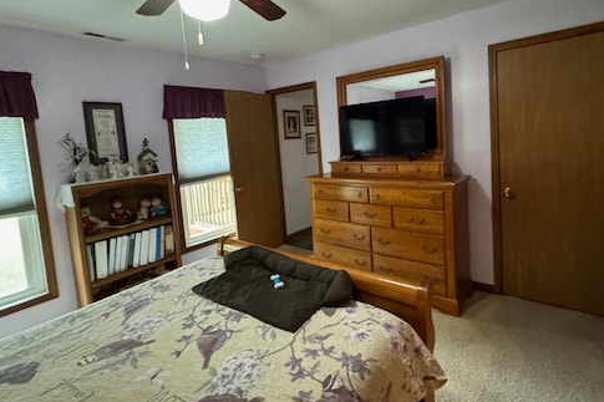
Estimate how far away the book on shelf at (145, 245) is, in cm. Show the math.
Edge pixels: (146, 230), (144, 265)
Actual size ≈ 30.3 cm
Size in pixels = √((146 - 144)² + (265 - 230)²) = 35 px
Focal length ≈ 310 px
Depth = focal length × actual size / size in pixels = 310 × 30.3 / 35 = 268.4 cm
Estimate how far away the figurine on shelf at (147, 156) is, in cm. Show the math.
Edge pixels: (144, 137), (147, 174)
Actual size ≈ 34.6 cm
Size in pixels = √((147 - 144)² + (174 - 137)²) = 37 px
Depth = focal length × actual size / size in pixels = 310 × 34.6 / 37 = 289.9 cm
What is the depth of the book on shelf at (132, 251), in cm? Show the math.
Edge pixels: (134, 232), (132, 267)
Actual size ≈ 29.2 cm
Size in pixels = √((134 - 132)² + (267 - 232)²) = 35 px
Depth = focal length × actual size / size in pixels = 310 × 29.2 / 35 = 258.6 cm
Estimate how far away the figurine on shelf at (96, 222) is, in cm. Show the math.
Edge pixels: (81, 222), (108, 223)
Actual size ≈ 22.1 cm
Size in pixels = √((108 - 81)² + (223 - 222)²) = 27 px
Depth = focal length × actual size / size in pixels = 310 × 22.1 / 27 = 253.7 cm
